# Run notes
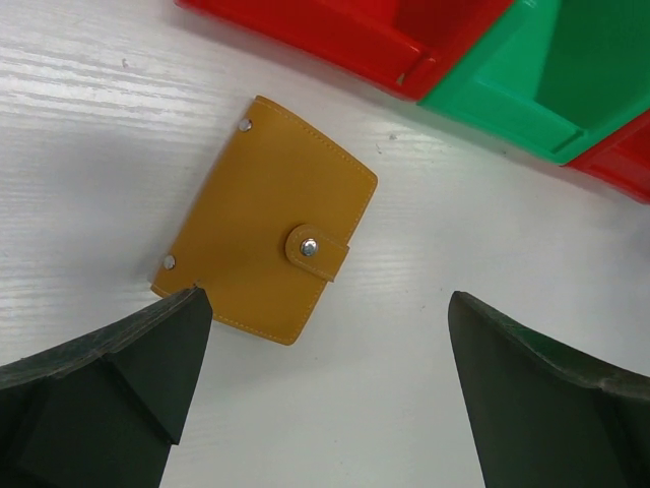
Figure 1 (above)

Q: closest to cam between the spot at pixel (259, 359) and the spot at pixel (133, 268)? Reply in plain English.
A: Pretty sure it's the spot at pixel (133, 268).
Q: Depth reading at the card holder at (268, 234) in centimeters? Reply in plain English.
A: Its depth is about 21.6 cm.
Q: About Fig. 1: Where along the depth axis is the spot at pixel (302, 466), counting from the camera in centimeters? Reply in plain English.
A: The spot at pixel (302, 466) sits about 27.4 cm away.
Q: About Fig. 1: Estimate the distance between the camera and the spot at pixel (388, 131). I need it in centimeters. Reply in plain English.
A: Close to 25.2 cm.
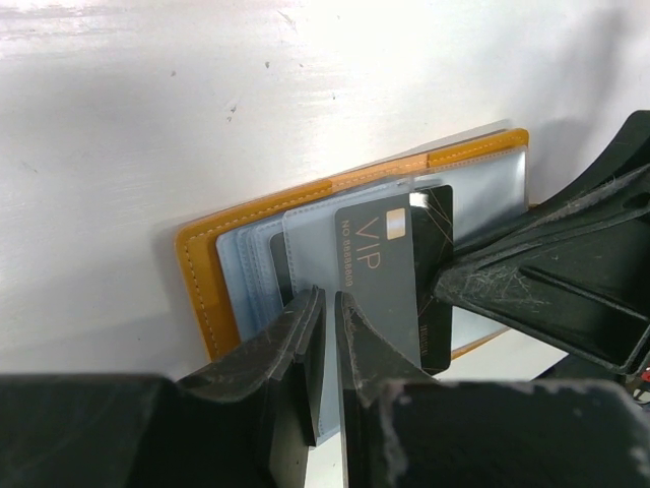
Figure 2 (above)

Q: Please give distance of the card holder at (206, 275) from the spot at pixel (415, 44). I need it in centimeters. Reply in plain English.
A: The distance is about 11.1 cm.
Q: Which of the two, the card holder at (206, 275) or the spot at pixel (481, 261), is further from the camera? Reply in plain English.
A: The spot at pixel (481, 261).
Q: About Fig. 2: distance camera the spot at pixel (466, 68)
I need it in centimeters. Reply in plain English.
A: 17.8 cm from the camera.
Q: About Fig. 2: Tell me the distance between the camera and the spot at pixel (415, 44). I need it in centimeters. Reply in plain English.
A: I'd say 16.1 cm.
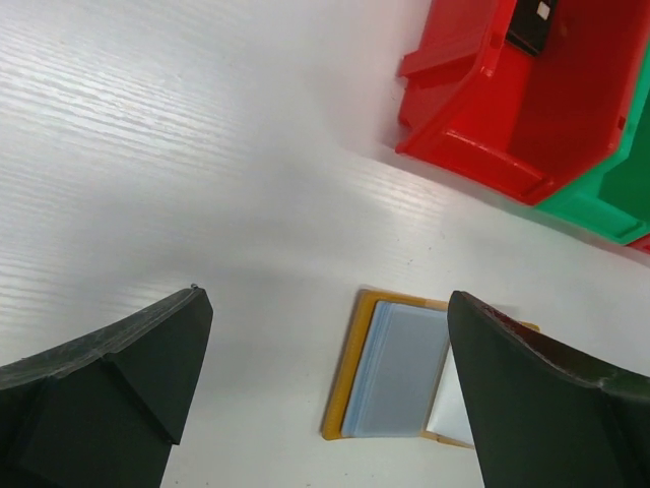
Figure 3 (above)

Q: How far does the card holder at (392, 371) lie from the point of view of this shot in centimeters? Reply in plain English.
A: It's roughly 30.0 cm from the lens.
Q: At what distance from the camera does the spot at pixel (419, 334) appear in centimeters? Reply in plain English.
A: It's about 30.5 cm away.
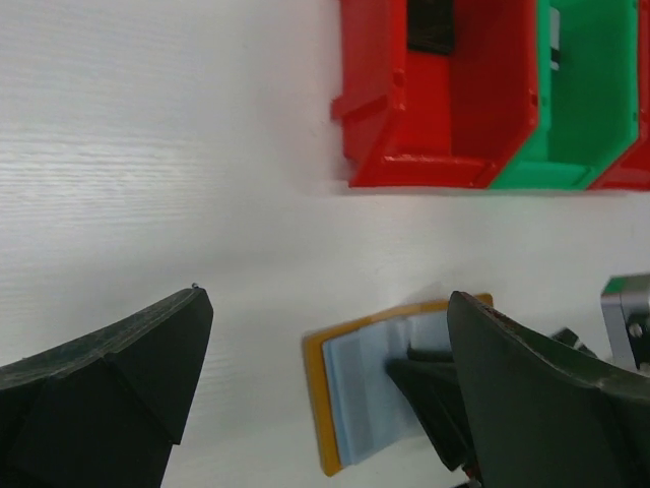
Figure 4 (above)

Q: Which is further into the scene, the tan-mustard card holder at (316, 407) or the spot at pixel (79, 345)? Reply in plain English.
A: I think the tan-mustard card holder at (316, 407).
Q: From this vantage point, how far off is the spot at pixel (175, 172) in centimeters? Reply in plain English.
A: It's 26.5 cm away.
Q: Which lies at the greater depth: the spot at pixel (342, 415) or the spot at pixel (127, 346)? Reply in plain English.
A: Farther: the spot at pixel (342, 415)
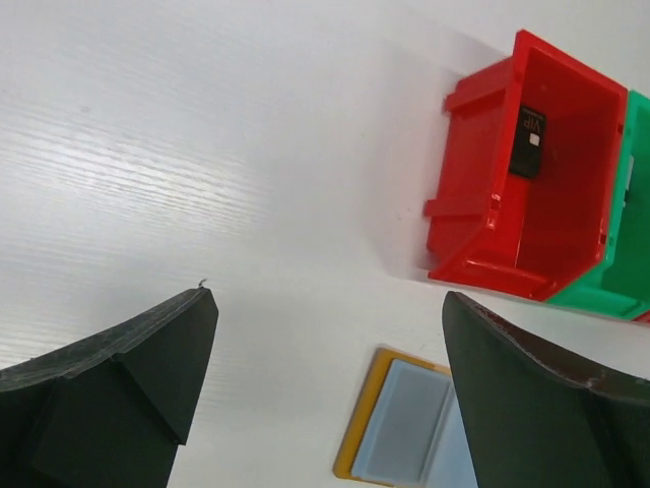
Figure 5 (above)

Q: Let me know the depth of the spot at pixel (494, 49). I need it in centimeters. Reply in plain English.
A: Depth: 38.3 cm.
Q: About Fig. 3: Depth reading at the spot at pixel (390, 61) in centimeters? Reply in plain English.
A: Depth: 27.2 cm.
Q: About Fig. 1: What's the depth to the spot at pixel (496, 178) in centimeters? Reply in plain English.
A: About 29.5 cm.
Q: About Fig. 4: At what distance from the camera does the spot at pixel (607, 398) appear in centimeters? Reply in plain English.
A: I'd say 5.9 cm.
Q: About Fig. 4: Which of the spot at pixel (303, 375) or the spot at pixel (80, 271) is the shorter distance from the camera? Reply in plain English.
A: Should be the spot at pixel (80, 271).
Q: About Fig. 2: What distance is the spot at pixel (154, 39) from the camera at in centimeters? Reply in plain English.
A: That's 11.6 cm.
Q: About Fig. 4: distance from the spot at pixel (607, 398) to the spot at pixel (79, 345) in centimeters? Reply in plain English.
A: That's roughly 9.8 cm.
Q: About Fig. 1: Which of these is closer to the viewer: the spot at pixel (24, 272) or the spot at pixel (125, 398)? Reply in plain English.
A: That's the spot at pixel (125, 398).
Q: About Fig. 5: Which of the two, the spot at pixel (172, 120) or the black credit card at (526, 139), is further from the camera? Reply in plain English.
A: The black credit card at (526, 139), I'd say.
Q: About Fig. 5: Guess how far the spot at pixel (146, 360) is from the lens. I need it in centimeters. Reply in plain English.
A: I'd estimate 10.0 cm.
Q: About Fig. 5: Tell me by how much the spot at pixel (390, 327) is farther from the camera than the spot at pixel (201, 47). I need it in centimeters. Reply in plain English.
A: By about 5.8 cm.
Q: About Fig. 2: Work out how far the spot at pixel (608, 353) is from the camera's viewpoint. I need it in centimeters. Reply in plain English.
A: About 16.7 cm.
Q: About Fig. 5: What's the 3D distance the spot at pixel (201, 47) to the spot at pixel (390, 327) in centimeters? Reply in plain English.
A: Looks like 24.3 cm.
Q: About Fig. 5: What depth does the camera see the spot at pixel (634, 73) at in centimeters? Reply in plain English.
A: I'd say 45.6 cm.
